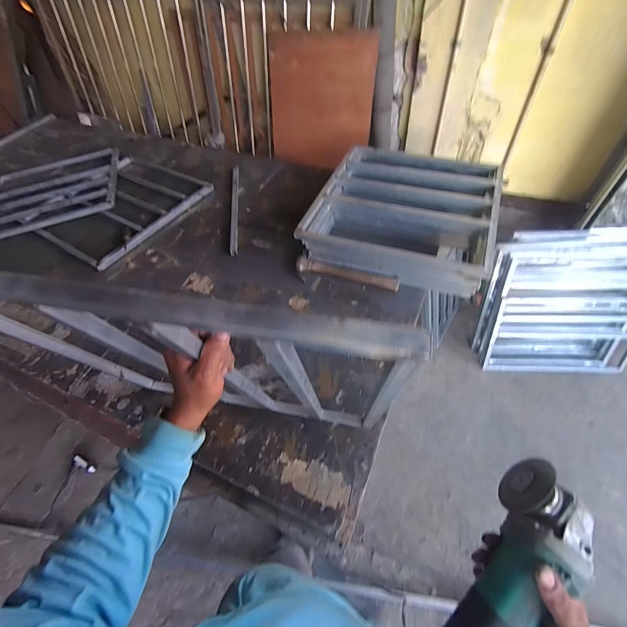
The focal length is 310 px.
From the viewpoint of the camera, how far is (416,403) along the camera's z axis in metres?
1.49

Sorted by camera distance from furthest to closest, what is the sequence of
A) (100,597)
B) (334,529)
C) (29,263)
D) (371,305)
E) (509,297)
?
(509,297) > (29,263) > (371,305) > (334,529) > (100,597)

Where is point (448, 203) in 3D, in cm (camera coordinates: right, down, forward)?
(42.8, -34.9, 98.2)

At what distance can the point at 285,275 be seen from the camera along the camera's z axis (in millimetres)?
991

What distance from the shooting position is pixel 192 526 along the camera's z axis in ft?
4.05

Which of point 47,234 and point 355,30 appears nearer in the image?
point 47,234

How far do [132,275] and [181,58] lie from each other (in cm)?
127.6

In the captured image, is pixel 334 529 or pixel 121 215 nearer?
pixel 334 529

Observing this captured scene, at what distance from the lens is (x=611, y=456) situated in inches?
50.67

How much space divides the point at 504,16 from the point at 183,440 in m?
1.63

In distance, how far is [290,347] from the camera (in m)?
0.30

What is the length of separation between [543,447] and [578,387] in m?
0.35

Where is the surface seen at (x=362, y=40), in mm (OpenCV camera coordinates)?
(195, -1093, 1242)

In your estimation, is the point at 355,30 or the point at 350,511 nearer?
the point at 350,511

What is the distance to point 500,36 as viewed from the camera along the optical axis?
44.81 inches

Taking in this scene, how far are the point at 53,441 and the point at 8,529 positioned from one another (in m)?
0.34

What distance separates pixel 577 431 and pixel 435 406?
58.3cm

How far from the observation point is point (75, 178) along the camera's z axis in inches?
53.33

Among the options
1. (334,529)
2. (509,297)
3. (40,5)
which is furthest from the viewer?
(40,5)

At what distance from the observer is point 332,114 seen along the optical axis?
56.73 inches

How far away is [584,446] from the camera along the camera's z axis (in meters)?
1.31

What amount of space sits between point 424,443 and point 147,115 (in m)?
2.33

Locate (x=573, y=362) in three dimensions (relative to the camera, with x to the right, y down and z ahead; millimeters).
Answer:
(1282, 241, 1533)
